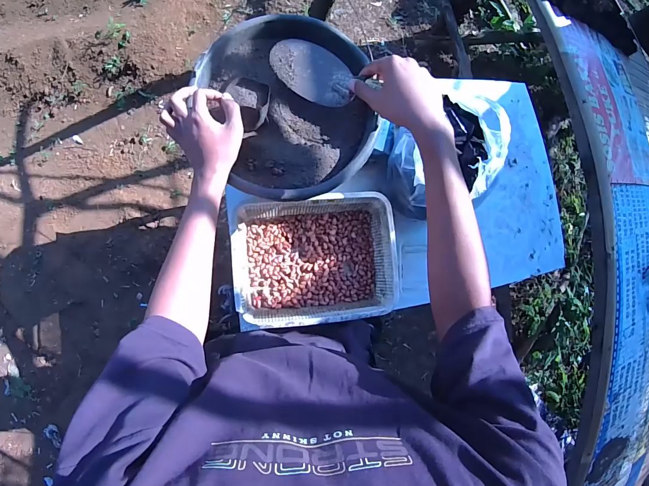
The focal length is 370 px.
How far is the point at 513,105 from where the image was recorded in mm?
785

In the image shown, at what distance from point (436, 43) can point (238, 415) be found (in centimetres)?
159.8

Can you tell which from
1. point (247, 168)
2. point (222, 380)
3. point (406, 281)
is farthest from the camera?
point (406, 281)

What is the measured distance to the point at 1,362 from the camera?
92.8 cm

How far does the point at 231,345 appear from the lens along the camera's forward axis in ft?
1.817

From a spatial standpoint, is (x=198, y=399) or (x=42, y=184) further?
(x=42, y=184)

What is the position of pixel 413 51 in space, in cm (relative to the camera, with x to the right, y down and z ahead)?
(43.2, -83.4, 143.4)

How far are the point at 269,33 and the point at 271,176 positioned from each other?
0.246 m

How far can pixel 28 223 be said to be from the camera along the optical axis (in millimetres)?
977

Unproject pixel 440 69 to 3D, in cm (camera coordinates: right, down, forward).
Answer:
(56.9, -77.7, 149.7)

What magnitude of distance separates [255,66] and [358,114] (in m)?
0.186

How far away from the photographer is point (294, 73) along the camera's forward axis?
47.9cm

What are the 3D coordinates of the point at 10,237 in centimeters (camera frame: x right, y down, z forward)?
(-109.2, -0.1, 93.1)

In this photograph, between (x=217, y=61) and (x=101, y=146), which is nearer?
(x=217, y=61)

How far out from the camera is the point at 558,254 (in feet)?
2.567

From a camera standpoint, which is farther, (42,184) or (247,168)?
(42,184)

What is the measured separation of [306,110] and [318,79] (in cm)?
8.7

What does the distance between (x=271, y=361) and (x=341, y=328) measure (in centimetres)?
23.3

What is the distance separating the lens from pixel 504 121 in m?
0.586

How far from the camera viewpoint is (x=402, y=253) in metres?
0.680

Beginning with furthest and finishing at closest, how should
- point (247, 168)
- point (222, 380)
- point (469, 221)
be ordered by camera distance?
point (247, 168) → point (469, 221) → point (222, 380)

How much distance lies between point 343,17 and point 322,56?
117.4cm

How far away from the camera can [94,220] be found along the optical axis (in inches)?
41.75
